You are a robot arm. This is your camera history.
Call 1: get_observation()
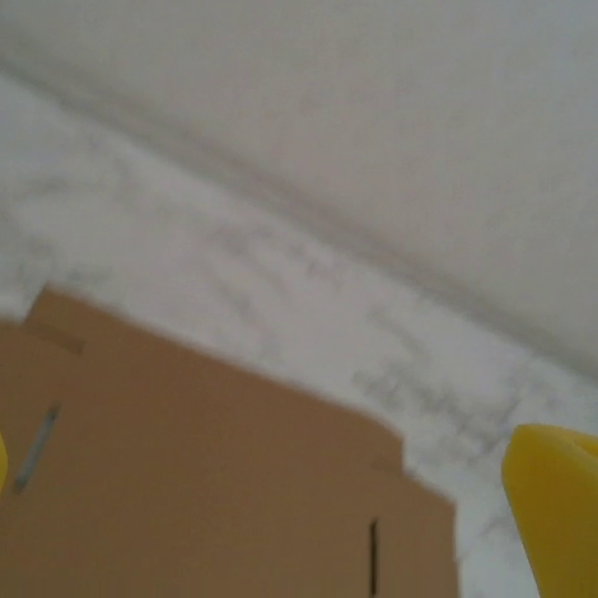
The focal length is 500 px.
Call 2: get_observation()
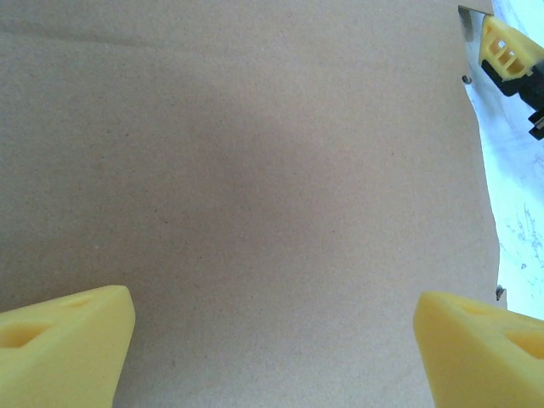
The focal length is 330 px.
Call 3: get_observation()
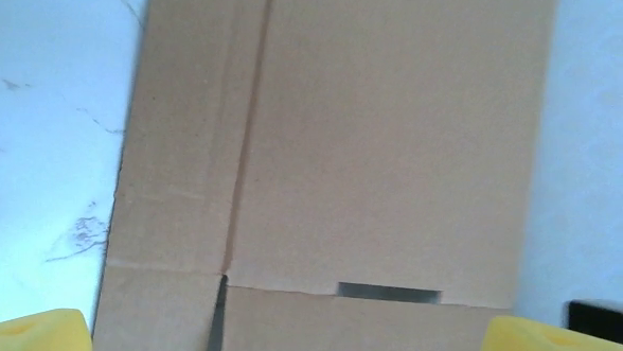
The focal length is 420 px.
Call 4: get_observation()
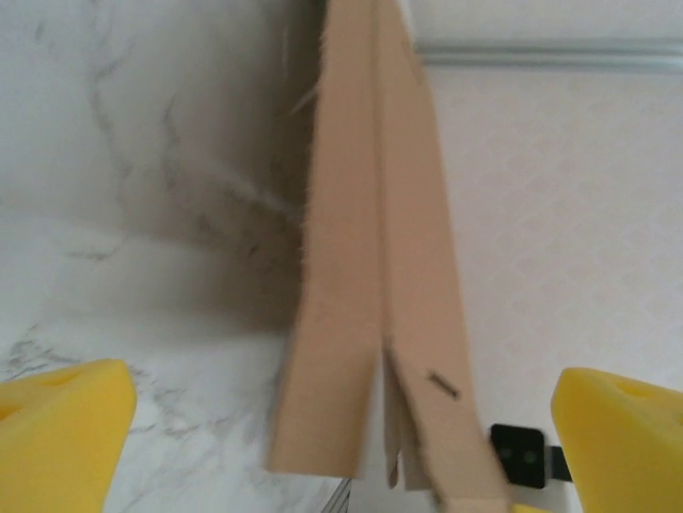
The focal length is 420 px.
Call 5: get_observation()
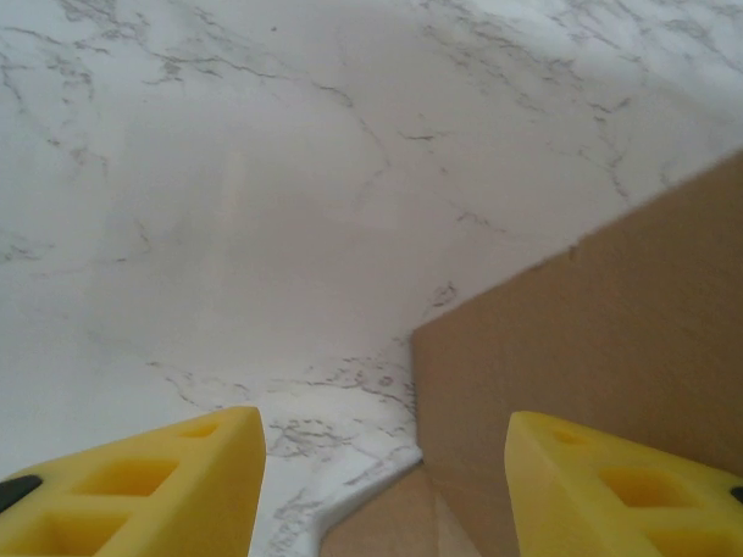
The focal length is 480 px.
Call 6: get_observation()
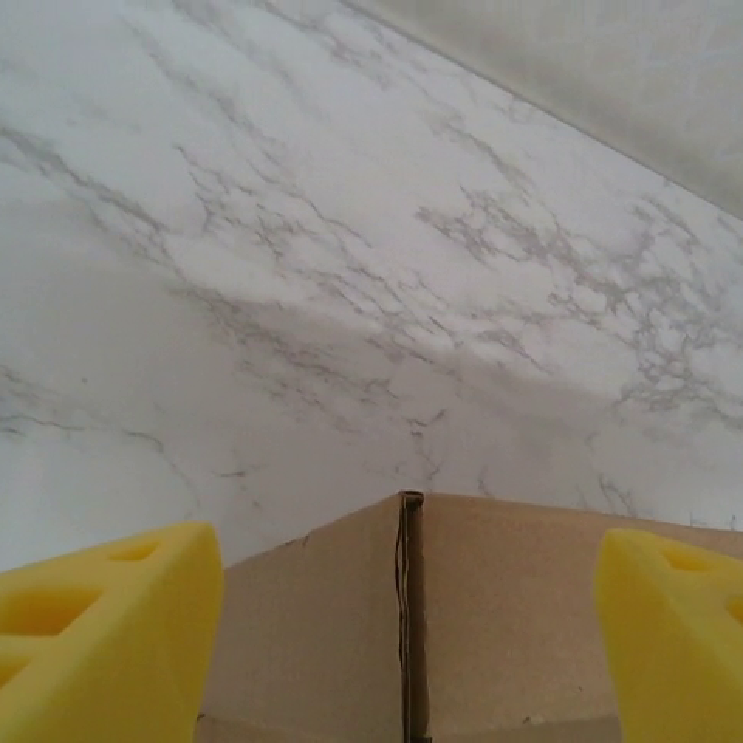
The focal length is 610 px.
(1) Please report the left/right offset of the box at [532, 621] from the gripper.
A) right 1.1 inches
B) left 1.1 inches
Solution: A)
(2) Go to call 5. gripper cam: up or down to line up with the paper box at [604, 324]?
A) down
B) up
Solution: B)
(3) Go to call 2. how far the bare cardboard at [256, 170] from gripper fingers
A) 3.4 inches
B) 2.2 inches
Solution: B)
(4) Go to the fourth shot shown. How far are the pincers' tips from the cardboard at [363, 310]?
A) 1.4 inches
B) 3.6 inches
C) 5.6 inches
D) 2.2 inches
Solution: D)
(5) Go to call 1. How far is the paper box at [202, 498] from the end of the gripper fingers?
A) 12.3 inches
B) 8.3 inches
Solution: A)
